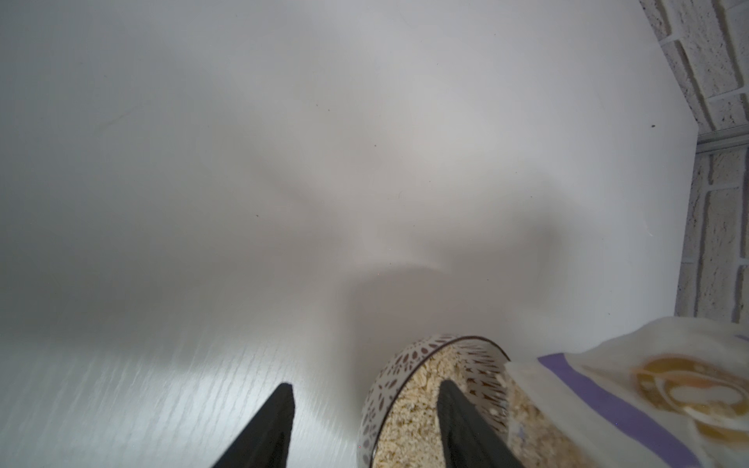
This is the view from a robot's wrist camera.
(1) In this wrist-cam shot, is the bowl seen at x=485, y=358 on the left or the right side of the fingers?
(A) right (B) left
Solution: (A) right
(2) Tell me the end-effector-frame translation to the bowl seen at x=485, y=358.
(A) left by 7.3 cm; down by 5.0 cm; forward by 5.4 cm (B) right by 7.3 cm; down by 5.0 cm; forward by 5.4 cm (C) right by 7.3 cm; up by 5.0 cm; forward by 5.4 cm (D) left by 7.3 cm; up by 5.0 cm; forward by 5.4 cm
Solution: (B) right by 7.3 cm; down by 5.0 cm; forward by 5.4 cm
